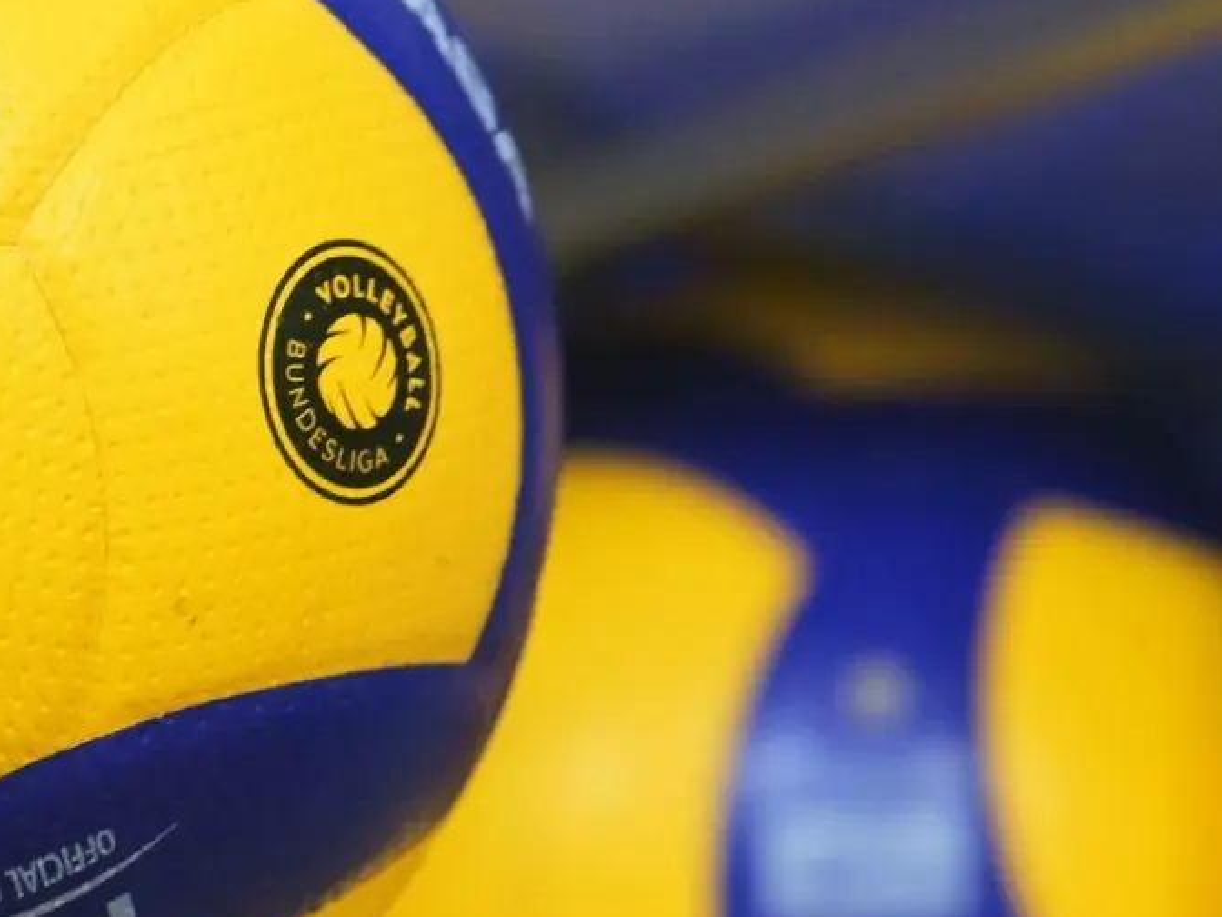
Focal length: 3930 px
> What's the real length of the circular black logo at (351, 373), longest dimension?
approx. 31 mm
